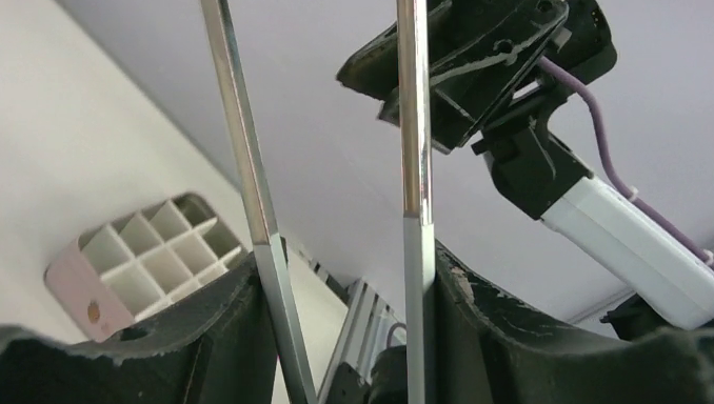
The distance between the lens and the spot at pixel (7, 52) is 524 mm.
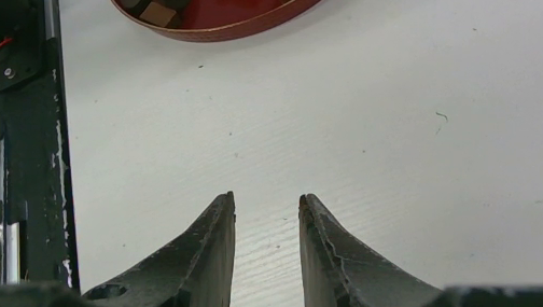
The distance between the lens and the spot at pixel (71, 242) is 385 mm.
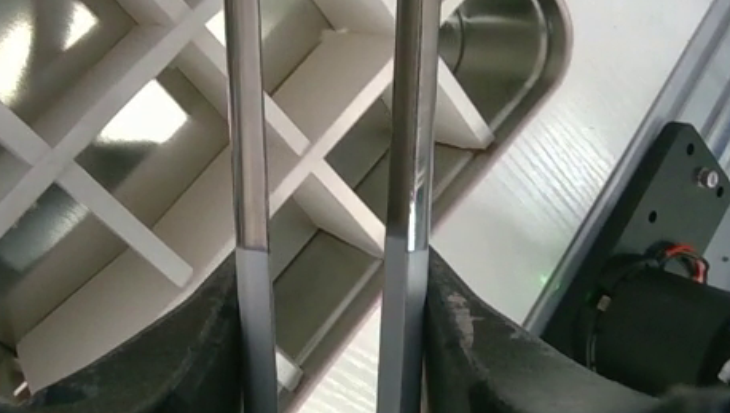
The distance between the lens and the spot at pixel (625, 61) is 317 mm.
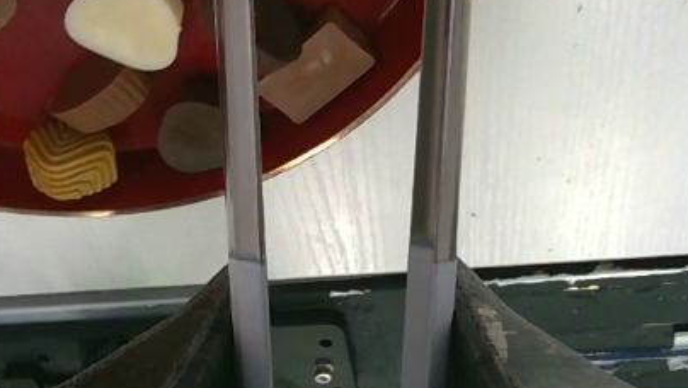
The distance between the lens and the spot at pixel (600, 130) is 270 mm.
